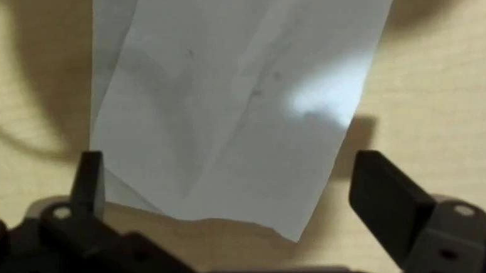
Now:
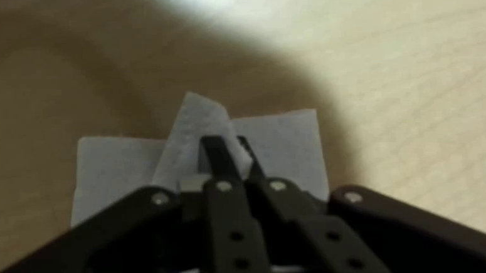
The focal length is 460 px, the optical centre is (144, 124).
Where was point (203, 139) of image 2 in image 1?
moved
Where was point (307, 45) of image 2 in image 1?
out of view
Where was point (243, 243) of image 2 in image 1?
on the gripper
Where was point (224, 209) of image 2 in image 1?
on the gripper
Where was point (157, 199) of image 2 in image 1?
on the gripper
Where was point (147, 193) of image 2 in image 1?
on the gripper
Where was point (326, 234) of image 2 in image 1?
on the gripper
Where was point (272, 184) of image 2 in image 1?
on the gripper
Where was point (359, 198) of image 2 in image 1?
on the gripper
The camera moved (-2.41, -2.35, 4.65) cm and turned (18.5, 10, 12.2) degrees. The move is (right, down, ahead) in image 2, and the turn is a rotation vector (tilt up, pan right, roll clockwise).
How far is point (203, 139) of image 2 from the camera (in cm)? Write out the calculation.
Match in image 1: it moved, so can't triangulate
Estimated depth ≈ 16.7 cm
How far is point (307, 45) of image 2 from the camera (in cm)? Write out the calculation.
Match in image 1: out of view, so can't triangulate
Estimated depth ≈ 18.2 cm
